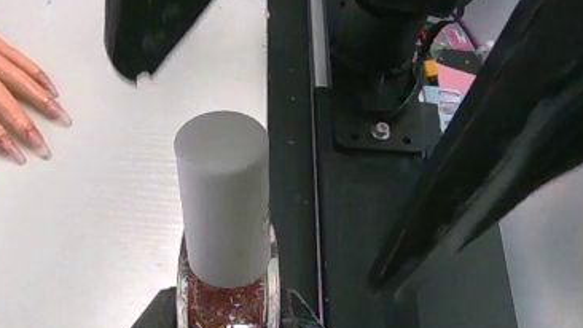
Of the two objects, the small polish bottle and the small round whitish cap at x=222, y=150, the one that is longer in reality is the small polish bottle.
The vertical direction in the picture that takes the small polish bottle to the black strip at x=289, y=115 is up.
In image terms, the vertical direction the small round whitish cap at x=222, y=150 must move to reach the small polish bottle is down.
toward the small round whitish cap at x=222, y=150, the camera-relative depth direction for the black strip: closer
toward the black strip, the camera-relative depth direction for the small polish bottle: farther
